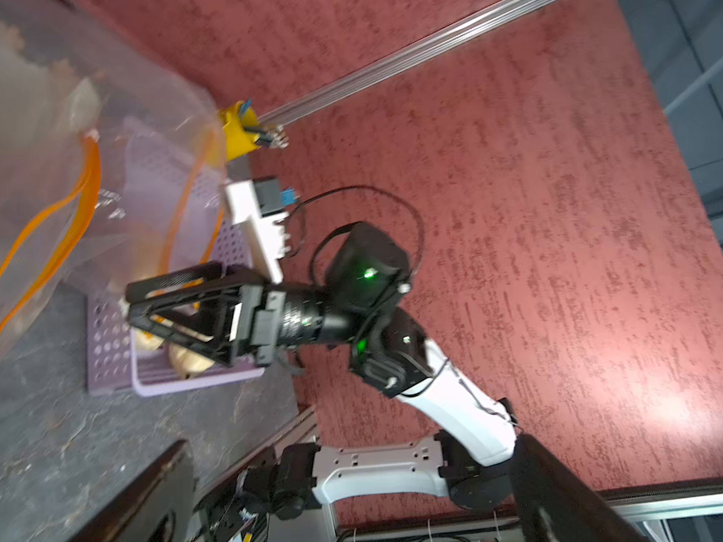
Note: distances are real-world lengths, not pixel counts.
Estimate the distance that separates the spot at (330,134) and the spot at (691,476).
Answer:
104.6 cm.
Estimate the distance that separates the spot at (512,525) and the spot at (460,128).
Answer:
82.7 cm.
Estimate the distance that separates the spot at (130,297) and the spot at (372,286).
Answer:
19.7 cm.
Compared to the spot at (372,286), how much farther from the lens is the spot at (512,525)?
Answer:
43.3 cm.
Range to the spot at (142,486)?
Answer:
7.7 cm.
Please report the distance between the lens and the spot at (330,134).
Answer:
92.8 cm.
